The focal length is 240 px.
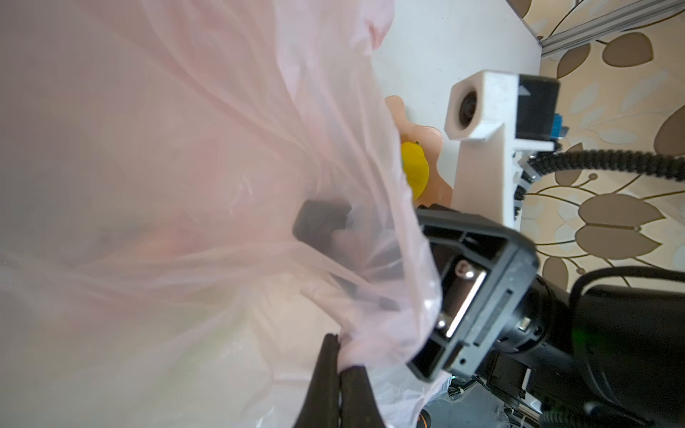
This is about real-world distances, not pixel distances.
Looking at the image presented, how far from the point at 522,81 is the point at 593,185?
2.426 ft

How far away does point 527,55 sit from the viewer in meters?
0.636

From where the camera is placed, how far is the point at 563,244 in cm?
66.7

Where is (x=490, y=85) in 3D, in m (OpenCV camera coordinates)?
(0.086, -0.069, 0.138)

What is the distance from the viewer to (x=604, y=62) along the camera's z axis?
24.34 inches

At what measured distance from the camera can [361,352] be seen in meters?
0.085

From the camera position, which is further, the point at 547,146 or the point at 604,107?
the point at 604,107

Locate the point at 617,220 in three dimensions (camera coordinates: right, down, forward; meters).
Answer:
(0.681, 0.017, 0.589)

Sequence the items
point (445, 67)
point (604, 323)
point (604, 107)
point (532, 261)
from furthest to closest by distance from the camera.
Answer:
point (604, 107), point (445, 67), point (604, 323), point (532, 261)

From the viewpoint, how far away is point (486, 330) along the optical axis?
4.87 inches

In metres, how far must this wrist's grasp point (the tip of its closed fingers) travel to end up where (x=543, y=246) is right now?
0.855

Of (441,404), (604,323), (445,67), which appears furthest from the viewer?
(441,404)

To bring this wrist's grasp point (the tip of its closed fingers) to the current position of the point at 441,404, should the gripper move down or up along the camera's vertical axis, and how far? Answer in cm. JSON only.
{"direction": "down", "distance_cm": 34.4}

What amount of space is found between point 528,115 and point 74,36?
32.9 cm

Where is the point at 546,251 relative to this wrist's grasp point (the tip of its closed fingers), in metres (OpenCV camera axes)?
(0.602, 0.055, 0.605)

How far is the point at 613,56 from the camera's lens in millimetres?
605

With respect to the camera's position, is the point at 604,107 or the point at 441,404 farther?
the point at 604,107

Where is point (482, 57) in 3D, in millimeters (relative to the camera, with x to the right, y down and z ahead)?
(306, -312, 515)

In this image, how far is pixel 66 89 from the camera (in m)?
0.189

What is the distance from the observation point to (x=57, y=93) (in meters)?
0.186

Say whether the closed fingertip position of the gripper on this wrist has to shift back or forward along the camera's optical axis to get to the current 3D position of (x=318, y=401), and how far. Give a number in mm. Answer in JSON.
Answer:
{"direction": "back", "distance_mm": 30}

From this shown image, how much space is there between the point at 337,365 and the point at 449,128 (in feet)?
0.509

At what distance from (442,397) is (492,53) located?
2.373ft

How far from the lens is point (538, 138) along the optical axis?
0.457ft

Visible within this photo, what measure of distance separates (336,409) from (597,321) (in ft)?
0.556

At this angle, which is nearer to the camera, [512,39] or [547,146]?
[547,146]

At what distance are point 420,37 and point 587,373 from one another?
45.5 cm
